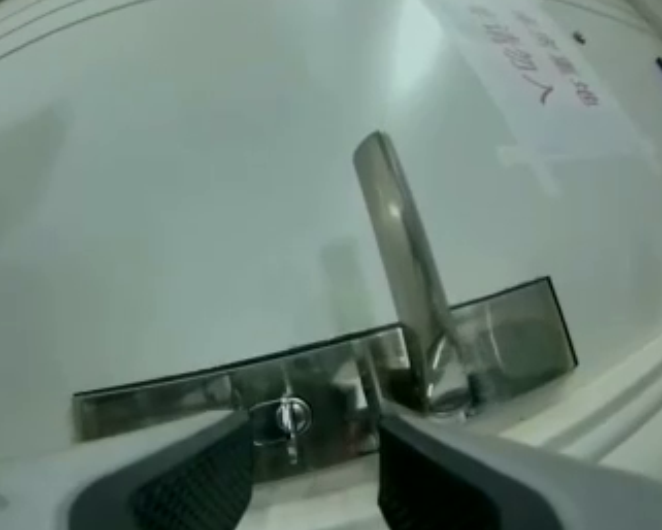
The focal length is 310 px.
10 centimetres — is the steel lock plate located at column 168, row 396 closer than that to the camera? Write 1 for yes and 0 for no.
0
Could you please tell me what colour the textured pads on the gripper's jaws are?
The textured pads are black.
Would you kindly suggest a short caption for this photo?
Gripper facing a metal door handle
Which object has the greater depth, the point at column 370, row 128 or the point at column 448, row 316?
The point at column 370, row 128.
what depth is the spot located at column 287, row 423 at
15.8 centimetres.
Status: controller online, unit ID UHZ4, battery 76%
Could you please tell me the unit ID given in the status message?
UHZ4
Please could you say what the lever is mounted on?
A shiny metal plate
So is the lever handle located at column 394, row 236 further from the camera than 7 centimetres, would you say? Write 1 for yes and 0 for no.
1
